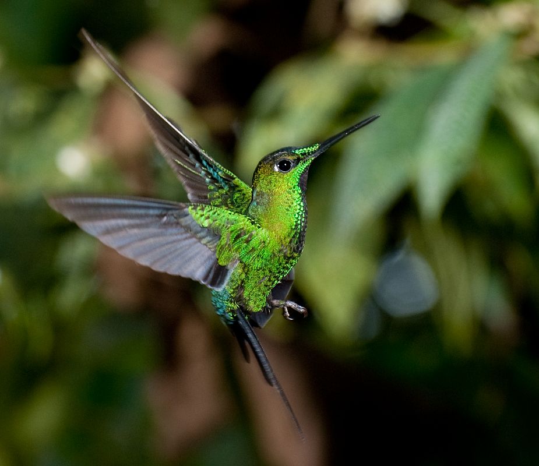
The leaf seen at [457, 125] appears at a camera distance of 40.5 cm.
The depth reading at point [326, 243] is 55.4 cm.
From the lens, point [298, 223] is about 18.8 cm away.
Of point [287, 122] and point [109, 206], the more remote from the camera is point [287, 122].
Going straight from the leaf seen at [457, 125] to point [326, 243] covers 16.0 cm.
